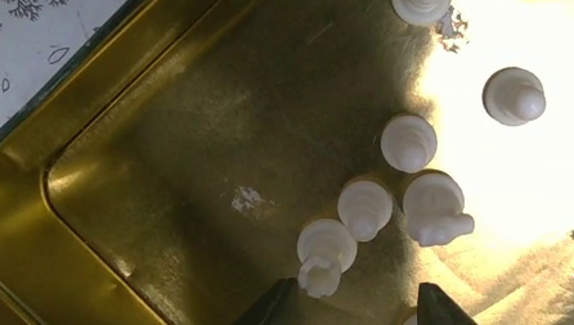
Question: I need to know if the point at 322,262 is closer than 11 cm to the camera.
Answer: no

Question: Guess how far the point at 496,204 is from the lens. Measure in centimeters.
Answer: approx. 15.9 cm

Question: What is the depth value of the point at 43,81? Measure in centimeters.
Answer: approx. 18.0 cm

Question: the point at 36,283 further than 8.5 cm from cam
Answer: yes

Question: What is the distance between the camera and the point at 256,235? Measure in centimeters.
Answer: approx. 17.4 cm

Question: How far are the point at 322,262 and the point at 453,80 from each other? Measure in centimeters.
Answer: approx. 6.3 cm

